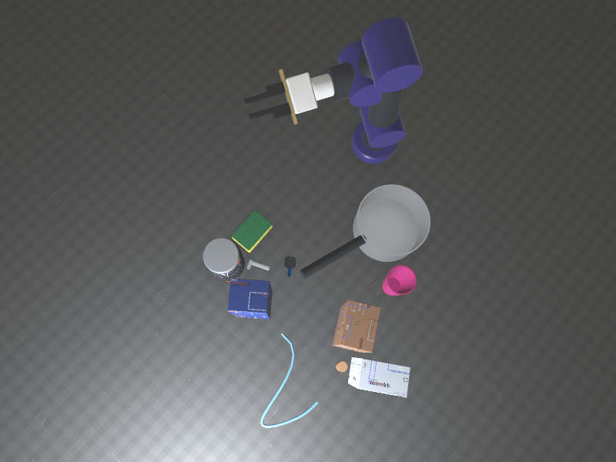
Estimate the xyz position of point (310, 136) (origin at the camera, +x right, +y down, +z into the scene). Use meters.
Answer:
(0.007, -0.245, 1.267)

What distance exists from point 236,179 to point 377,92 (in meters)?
0.449

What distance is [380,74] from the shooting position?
2.763 ft

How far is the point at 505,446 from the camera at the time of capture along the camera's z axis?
1.107 meters

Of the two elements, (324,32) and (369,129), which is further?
(324,32)

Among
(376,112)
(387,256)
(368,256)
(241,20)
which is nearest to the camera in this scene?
(376,112)

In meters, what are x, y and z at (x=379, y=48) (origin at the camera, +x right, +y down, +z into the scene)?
(0.124, -0.315, 0.842)

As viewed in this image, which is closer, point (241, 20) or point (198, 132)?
point (198, 132)

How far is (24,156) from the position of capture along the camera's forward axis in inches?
48.12

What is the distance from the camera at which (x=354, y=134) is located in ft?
4.056

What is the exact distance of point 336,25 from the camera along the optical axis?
53.12 inches

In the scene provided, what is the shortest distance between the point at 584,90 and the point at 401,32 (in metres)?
0.770

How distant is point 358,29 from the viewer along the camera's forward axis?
4.425ft

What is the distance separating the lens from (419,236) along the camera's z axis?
1.192 m

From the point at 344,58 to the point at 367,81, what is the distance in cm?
7.4

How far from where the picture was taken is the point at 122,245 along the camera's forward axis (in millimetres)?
1180

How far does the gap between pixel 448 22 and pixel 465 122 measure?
0.303 meters
